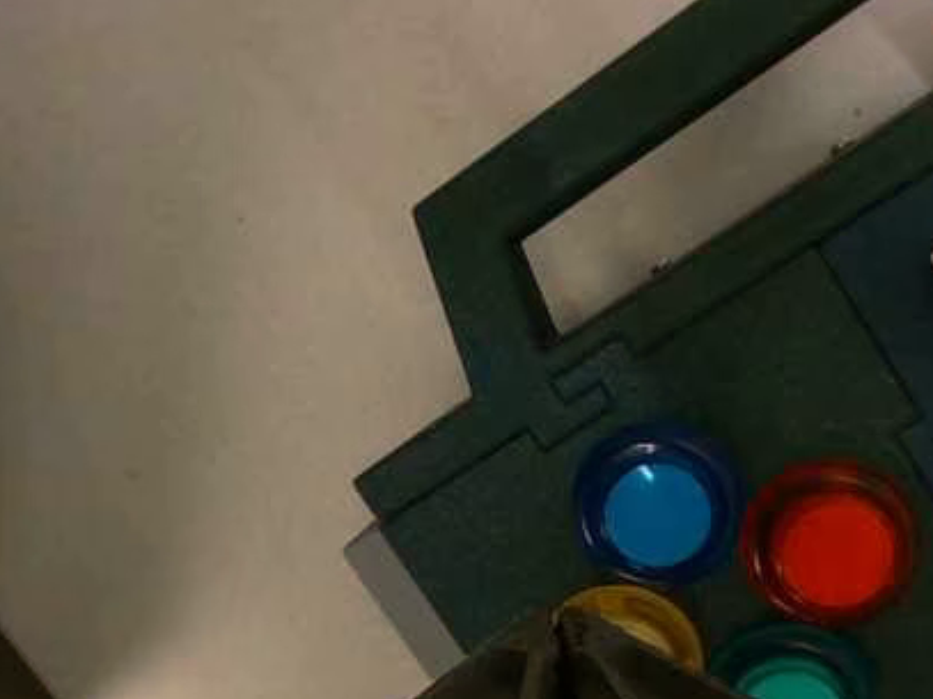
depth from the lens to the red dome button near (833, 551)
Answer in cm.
17.7 centimetres.

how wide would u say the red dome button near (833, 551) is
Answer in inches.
1.2 inches.

